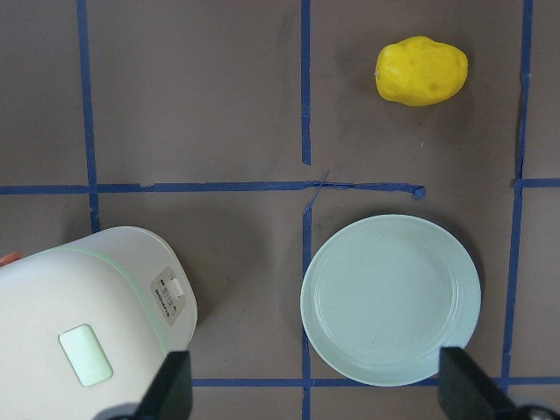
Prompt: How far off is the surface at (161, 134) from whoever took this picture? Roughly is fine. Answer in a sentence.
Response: In camera coordinates, the surface at (161, 134) has a depth of 18 in.

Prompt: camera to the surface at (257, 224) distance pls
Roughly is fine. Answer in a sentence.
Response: The distance from the camera to the surface at (257, 224) is 18 in.

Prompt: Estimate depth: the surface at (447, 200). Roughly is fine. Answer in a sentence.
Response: The distance between the lens and the surface at (447, 200) is 18 in.

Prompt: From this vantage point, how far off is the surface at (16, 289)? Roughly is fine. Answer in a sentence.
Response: Along the camera's viewing axis, the surface at (16, 289) is 12 in out.

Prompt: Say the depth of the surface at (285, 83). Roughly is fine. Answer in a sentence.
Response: The z-distance from the camera to the surface at (285, 83) is 17 in.

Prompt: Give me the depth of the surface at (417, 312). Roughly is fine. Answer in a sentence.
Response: From the viewpoint of this photo, the surface at (417, 312) is 18 in away.

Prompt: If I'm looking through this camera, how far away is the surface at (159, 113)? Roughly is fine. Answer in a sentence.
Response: The z-distance from the camera to the surface at (159, 113) is 18 in.

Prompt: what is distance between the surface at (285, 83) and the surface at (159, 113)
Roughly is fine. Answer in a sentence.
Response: The Euclidean distance from the surface at (285, 83) to the surface at (159, 113) measures 6 in.

